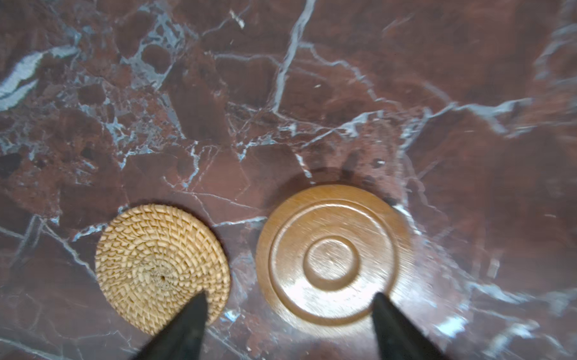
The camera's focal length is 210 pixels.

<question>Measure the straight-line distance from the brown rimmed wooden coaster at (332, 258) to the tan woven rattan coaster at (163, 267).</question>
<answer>About 5.1 in.</answer>
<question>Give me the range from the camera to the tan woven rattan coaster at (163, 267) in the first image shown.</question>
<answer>About 6.5 in.</answer>
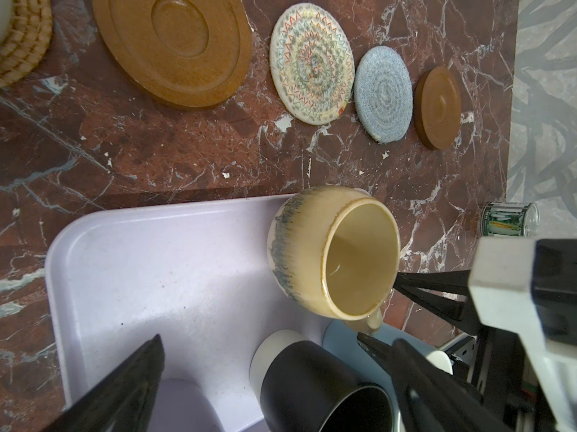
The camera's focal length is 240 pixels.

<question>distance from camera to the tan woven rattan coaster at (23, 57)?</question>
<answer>About 5.3 in.</answer>
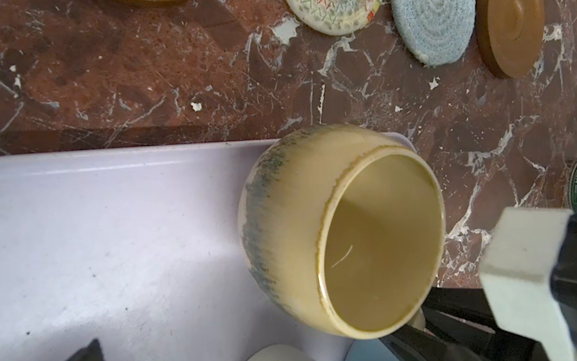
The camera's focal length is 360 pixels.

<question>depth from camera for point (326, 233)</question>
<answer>About 6.0 in.</answer>
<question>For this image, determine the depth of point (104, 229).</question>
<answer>About 7.3 in.</answer>
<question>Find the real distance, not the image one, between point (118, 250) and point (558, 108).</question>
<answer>About 20.3 in.</answer>
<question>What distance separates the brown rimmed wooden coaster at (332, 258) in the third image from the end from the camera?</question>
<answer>About 6.1 in.</answer>
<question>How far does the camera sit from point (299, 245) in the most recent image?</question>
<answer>About 6.2 in.</answer>
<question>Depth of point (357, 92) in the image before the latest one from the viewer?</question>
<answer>About 11.1 in.</answer>
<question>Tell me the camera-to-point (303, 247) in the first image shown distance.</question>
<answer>About 6.0 in.</answer>
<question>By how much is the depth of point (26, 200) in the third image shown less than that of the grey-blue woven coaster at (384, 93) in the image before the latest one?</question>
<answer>5.6 in.</answer>
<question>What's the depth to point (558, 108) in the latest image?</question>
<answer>About 18.2 in.</answer>
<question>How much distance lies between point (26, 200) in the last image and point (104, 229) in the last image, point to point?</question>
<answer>About 1.4 in.</answer>
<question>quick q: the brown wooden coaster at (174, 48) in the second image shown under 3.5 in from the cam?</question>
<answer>Nope.</answer>
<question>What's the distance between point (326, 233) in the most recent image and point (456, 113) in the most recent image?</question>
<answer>About 10.0 in.</answer>
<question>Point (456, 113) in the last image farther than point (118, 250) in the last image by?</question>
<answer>About 6.2 in.</answer>
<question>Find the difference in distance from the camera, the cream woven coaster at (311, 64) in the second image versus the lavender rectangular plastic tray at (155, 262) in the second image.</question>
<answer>About 2.4 in.</answer>
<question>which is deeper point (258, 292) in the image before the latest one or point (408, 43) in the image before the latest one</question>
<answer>Point (408, 43) in the image before the latest one.</answer>
